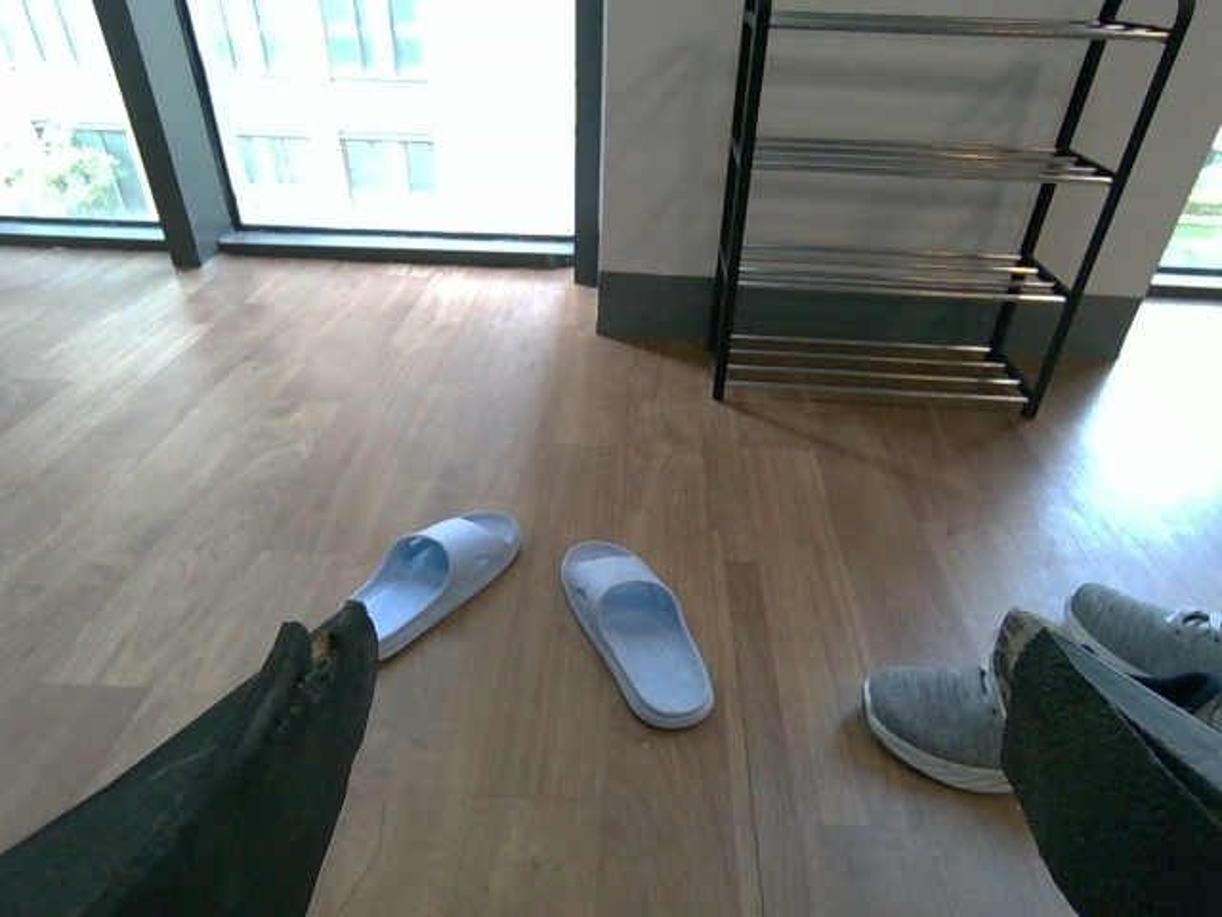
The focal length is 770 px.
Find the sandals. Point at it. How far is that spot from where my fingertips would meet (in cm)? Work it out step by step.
Where the fingertips would meet: pixel (677, 630), depth ≈ 10.2 cm
Sandals: pixel (634, 633), depth ≈ 73.5 cm
Forward = object depth − fingertip depth = 73.5 − 10.2 = 63.3 cm
Right of the fingertips ≈ 1.5 cm
Down from the fingertips ≈ 13.6 cm
Straight-line distance = √(forward² + right² + down²) = √(63.3² + 1.5² + 13.6²) = 64.8 cm
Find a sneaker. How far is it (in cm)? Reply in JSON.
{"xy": [940, 719], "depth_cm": 64.4}
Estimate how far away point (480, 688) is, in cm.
70.0
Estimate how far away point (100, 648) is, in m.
0.732
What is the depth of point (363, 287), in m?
1.590
